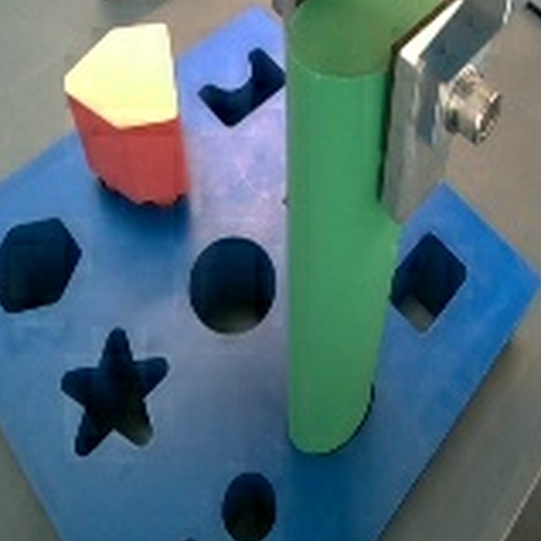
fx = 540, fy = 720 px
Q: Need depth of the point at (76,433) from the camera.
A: about 23.8 centimeters
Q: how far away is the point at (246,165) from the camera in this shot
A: about 30.0 centimeters
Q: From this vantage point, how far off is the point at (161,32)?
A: about 26.9 centimeters
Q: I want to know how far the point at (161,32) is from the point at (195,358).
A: about 12.2 centimeters
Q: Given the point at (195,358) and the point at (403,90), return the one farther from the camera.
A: the point at (195,358)
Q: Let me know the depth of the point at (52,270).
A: about 30.5 centimeters
